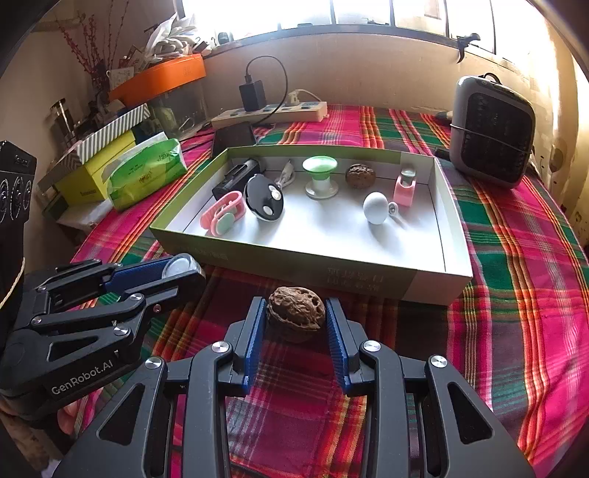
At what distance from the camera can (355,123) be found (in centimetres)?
36.1

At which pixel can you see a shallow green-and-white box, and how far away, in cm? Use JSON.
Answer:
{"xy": [331, 274], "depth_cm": 13.4}

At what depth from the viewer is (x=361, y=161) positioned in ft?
0.716

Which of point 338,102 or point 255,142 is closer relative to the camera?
point 255,142

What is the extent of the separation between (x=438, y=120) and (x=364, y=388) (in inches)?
20.77

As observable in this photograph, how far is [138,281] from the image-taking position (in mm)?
124

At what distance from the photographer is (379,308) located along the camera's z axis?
0.134 metres

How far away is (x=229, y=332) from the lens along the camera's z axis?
0.088 m

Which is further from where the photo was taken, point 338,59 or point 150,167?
point 338,59

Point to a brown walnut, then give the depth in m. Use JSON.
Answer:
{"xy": [296, 312], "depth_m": 0.103}

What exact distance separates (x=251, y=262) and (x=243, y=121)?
393mm

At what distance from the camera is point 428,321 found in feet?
0.398

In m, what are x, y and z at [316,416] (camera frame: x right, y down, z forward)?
(0.013, 0.092, 0.097)

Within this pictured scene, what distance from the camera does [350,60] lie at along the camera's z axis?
0.389 m

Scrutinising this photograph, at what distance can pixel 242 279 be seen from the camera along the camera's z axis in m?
0.165

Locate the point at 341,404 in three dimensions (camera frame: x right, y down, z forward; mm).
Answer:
(26, 86, 100)

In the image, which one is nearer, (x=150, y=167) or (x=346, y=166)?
(x=346, y=166)

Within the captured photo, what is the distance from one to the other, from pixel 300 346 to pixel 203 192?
0.616ft
